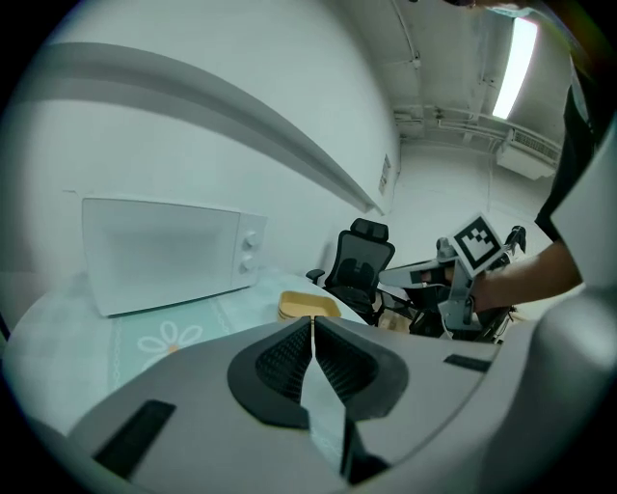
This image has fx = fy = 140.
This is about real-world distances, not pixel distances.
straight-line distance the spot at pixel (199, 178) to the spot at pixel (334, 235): 50.7 inches
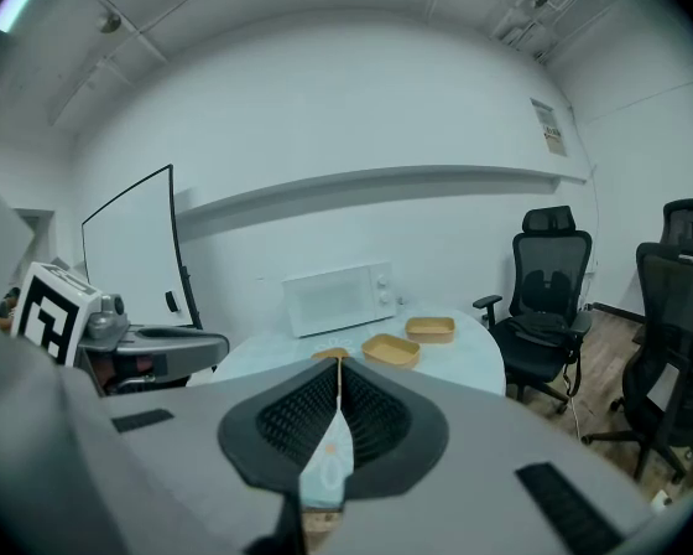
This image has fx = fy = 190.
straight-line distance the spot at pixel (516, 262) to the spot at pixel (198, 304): 86.8 inches
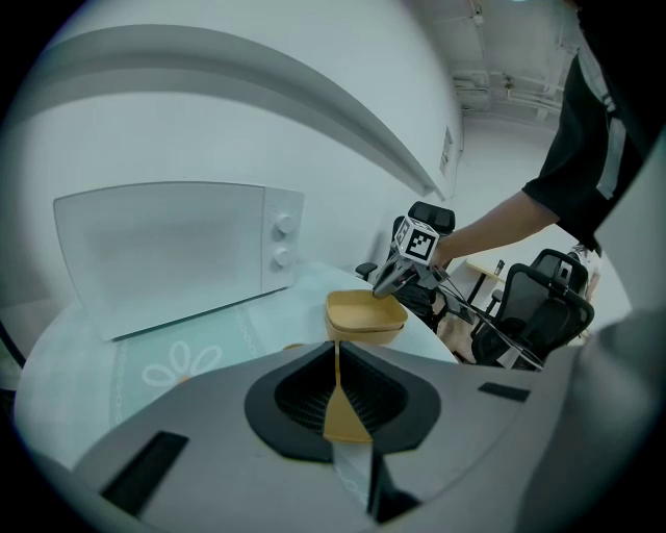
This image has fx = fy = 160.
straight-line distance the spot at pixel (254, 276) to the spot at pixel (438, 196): 96.2 inches
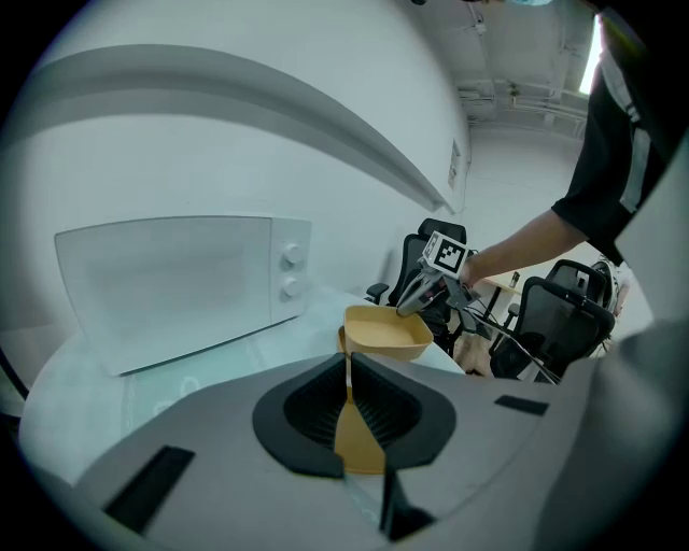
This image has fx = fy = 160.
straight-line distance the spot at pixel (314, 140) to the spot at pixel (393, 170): 25.7 inches
